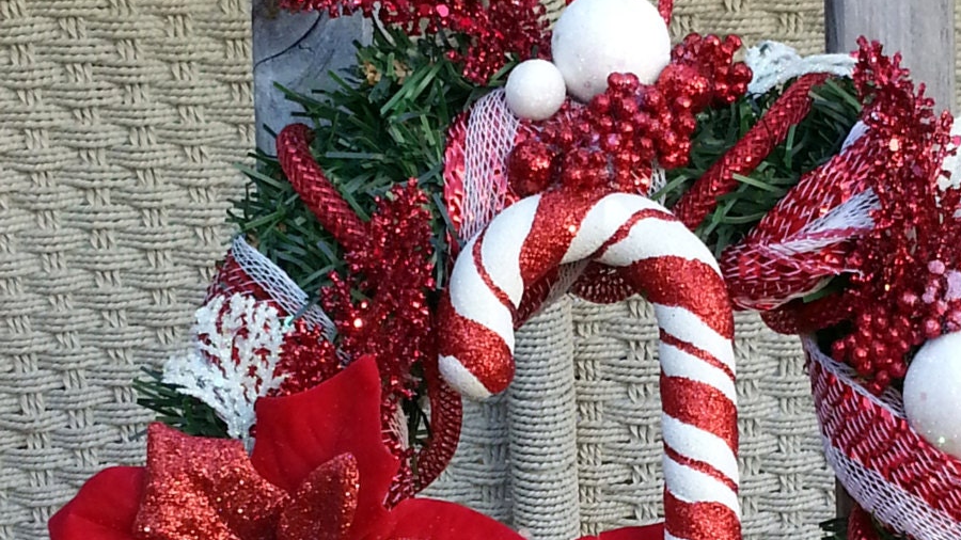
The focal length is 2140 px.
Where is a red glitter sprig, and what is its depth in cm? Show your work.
Position in the image: (902, 231)
Edge pixels: (899, 58), (899, 381)
Apparent span = 381 - 58 = 323 px
Physical span ≈ 9.5 cm
Distance from the camera = focal length × physical span / apparent span = 2140 × 9.5 / 323 = 62.9 cm
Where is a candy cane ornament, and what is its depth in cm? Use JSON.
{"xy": [684, 416], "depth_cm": 64.1}
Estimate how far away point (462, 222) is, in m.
0.636
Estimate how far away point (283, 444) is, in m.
0.610
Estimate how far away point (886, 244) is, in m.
0.626
